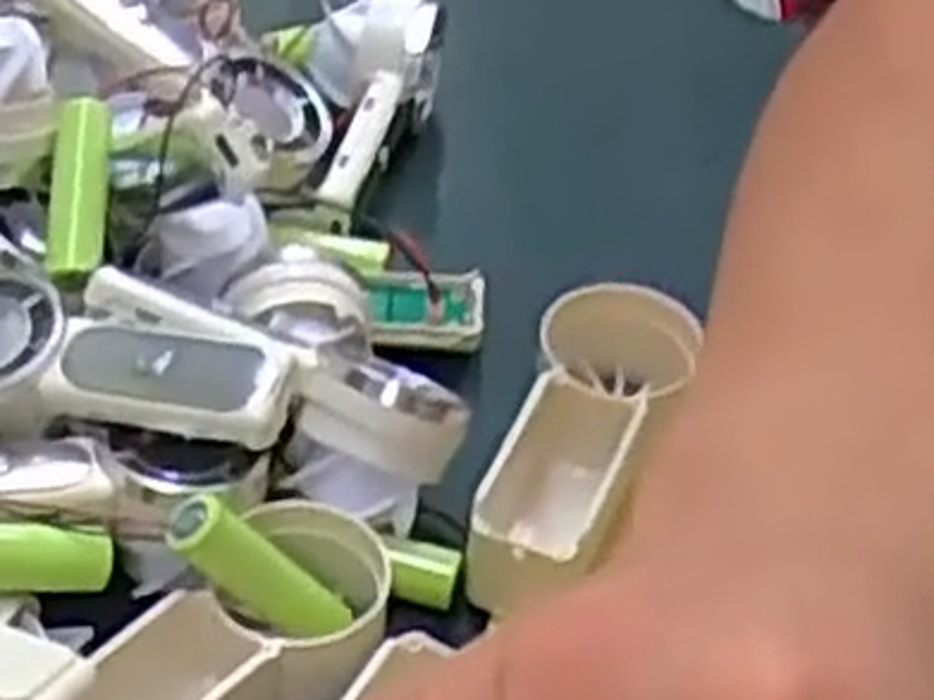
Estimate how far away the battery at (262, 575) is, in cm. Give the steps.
Opposite edges: (174, 509), (329, 637)
Physical size ≈ 4.4 cm
Size in pixels = √((329 − 174)² + (637 − 509)²) = 201 px
Focal length ≈ 1660 px
Depth = focal length × physical size ÷ size in pixels = 1660 × 4.4 ÷ 201 = 36.3 cm
